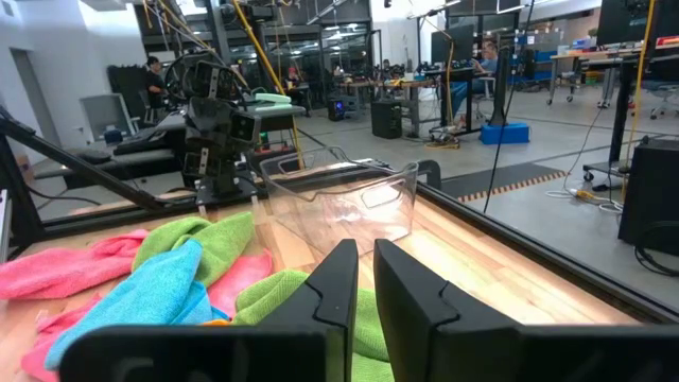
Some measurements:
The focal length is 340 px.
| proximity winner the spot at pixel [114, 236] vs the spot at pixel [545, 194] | The spot at pixel [114, 236]. |
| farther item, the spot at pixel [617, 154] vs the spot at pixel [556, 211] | The spot at pixel [617, 154]. |
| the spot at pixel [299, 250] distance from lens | 20.4 inches. |
